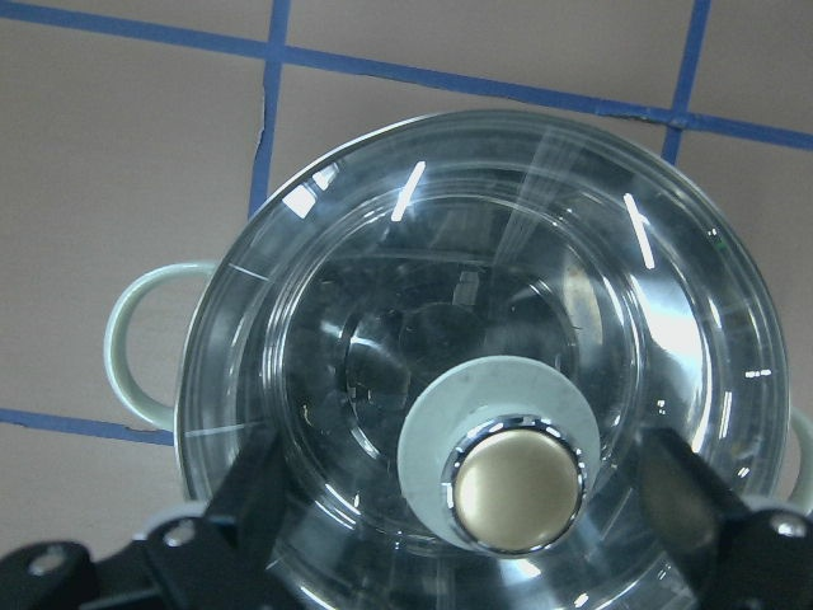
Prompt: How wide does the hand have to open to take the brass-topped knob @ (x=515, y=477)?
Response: 3.8 centimeters

